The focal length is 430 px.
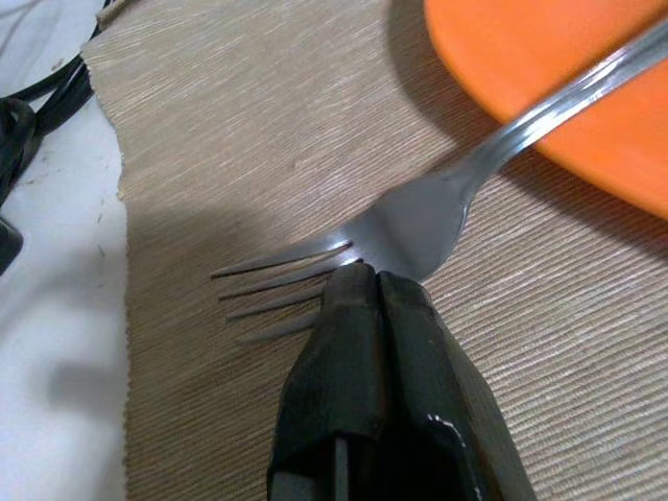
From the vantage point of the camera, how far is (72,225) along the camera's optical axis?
0.566 ft

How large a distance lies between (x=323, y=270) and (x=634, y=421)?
7.5 centimetres

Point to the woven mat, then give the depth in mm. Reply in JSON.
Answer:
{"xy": [231, 135], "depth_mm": 152}

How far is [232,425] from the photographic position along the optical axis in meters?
0.106

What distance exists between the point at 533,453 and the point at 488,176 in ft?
0.211

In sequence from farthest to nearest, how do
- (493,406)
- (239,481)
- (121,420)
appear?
(121,420), (239,481), (493,406)

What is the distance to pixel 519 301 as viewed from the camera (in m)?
0.095

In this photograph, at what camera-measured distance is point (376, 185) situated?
0.397 ft

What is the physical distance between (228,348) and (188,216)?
0.051m

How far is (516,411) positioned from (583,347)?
19 mm

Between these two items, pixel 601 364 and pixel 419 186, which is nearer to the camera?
pixel 601 364

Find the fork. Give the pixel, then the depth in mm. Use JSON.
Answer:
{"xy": [418, 224], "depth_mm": 112}

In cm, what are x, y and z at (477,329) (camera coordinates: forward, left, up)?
(9.6, -3.1, -1.7)

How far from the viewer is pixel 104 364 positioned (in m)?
0.135

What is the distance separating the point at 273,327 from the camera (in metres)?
0.113

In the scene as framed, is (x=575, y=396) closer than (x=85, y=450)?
Yes

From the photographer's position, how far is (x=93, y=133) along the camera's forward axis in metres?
0.196

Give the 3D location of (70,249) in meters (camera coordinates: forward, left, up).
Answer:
(0.166, 0.107, 0.001)

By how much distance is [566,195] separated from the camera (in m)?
0.103
